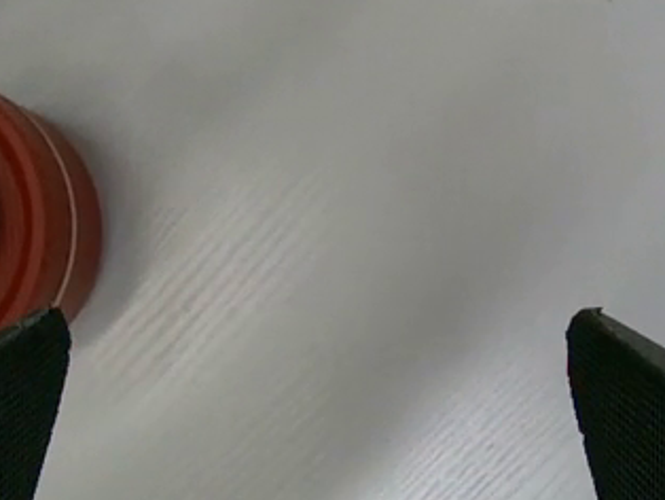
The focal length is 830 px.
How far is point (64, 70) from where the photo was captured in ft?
1.122

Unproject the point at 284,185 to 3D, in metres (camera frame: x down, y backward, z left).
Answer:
(-0.026, -0.333, 0.019)

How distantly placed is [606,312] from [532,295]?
0.095 ft

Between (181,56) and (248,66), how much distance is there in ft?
0.094

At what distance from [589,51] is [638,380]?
9.15 inches

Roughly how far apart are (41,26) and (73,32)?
0.047 feet

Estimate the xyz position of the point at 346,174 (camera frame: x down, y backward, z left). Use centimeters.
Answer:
(-3.0, -33.1, -0.6)

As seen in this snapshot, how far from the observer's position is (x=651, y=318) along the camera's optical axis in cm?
31.9

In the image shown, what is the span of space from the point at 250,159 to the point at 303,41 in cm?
5.3

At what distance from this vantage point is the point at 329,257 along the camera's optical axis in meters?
0.330

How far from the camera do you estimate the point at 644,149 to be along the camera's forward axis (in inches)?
12.62

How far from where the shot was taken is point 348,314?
32.9 centimetres

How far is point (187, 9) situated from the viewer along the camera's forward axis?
0.338 meters

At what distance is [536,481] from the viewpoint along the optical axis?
0.321 metres

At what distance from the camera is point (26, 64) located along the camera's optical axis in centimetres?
34.4

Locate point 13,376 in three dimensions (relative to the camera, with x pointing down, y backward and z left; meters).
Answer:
(0.019, -0.127, 0.049)

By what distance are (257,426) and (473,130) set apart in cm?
14.5

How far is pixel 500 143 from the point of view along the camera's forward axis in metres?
0.326
